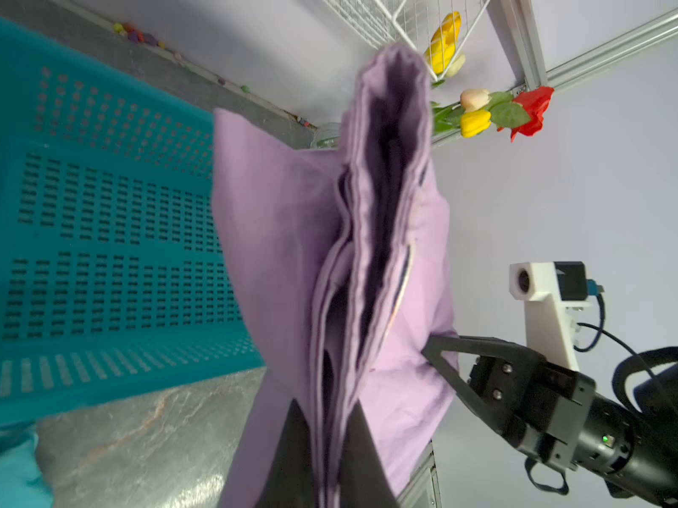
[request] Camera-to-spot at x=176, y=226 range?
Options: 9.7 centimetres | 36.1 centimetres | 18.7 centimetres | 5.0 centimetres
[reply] 36.1 centimetres
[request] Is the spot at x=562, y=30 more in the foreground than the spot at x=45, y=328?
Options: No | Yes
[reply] No
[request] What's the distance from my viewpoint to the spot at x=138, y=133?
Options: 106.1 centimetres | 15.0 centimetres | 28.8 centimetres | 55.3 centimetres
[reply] 28.8 centimetres
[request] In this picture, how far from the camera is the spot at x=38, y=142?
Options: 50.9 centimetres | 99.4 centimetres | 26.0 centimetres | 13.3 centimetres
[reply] 26.0 centimetres
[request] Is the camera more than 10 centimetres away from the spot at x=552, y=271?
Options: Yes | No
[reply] Yes
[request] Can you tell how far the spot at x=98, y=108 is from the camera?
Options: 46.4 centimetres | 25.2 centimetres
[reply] 25.2 centimetres
